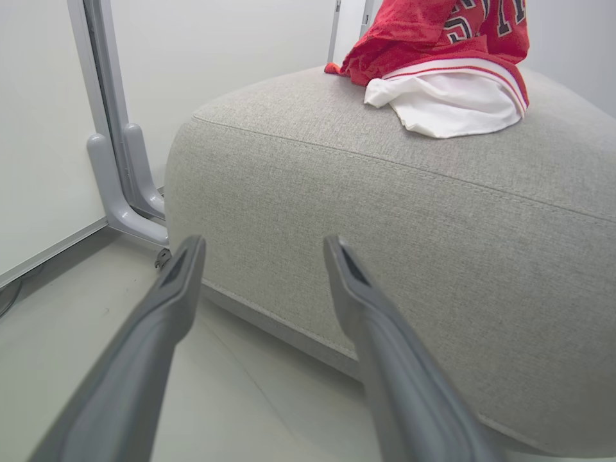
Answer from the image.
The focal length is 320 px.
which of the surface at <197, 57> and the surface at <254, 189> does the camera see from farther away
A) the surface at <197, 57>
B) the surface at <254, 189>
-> A
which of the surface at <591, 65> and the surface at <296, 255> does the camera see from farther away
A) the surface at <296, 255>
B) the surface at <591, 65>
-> B
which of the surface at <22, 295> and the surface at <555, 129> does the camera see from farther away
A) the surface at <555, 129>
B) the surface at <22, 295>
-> B
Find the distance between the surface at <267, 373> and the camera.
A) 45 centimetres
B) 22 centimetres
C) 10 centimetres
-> A
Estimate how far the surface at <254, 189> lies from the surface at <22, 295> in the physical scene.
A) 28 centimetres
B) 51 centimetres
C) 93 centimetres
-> B
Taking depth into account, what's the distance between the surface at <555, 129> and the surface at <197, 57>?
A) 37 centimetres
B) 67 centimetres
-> B
